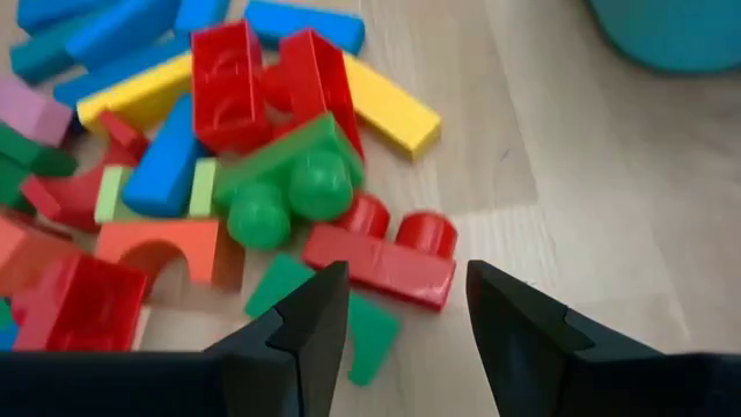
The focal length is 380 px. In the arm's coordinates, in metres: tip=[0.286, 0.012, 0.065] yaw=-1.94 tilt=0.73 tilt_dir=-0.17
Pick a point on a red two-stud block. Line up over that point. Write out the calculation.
Red two-stud block: at (382, 251)
Going straight down, the gripper lands at: (416, 293)
Gap right in the image ~ -0.013 m
Gap up in the image ~ 0.017 m
Image right, in the arm's axes = (cos(yaw), sin(yaw)) = (cos(-1.94), sin(-1.94)) = (-0.361, -0.933)
Image up, in the arm's axes = (-sin(yaw), cos(yaw)) = (0.933, -0.361)
Move = gap right * image right + gap up * image up = -0.013 * (-0.361, -0.933) + 0.017 * (0.933, -0.361) = (0.021, 0.006) m
New position = tip + move = (0.286, 0.012) + (0.021, 0.006) = (0.307, 0.018) m
Length of the move = sqrt(0.021**2 + 0.006**2) = 0.022 m
Lined up before the move (within 0.02 m)? 0.022 >= 0.02, so no
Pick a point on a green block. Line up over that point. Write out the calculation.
Green block: at (288, 184)
Going straight down, the gripper lands at: (416, 293)
Gap right in the image ~ -0.054 m
Gap up in the image ~ 0.047 m
Image right, in the arm's axes = (cos(yaw), sin(yaw)) = (cos(-1.94), sin(-1.94)) = (-0.361, -0.933)
Image up, in the arm's axes = (-sin(yaw), cos(yaw)) = (0.933, -0.361)
Move = gap right * image right + gap up * image up = -0.054 * (-0.361, -0.933) + 0.047 * (0.933, -0.361) = (0.063, 0.033) m
New position = tip + move = (0.286, 0.012) + (0.063, 0.033) = (0.349, 0.045) m
Length of the move = sqrt(0.063**2 + 0.033**2) = 0.071 m
Lined up before the move (within 0.02 m)? 0.071 >= 0.02, so no
